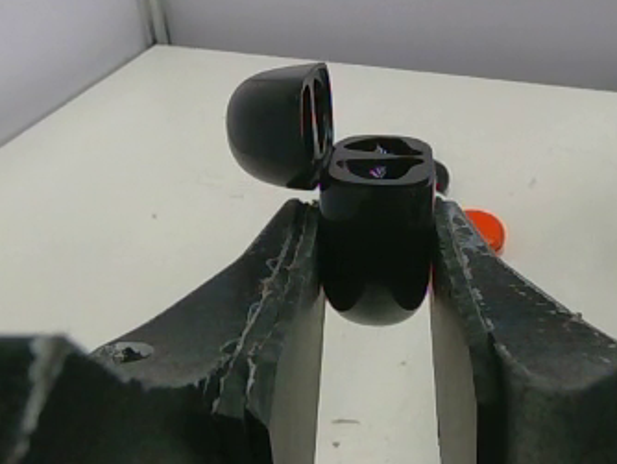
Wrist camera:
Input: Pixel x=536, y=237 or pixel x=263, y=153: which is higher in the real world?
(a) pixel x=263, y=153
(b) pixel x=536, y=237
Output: (a) pixel x=263, y=153
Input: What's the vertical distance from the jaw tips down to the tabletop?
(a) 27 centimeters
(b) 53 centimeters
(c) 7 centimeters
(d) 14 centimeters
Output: (a) 27 centimeters
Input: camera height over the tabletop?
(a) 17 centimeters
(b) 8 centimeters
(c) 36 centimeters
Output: (c) 36 centimeters
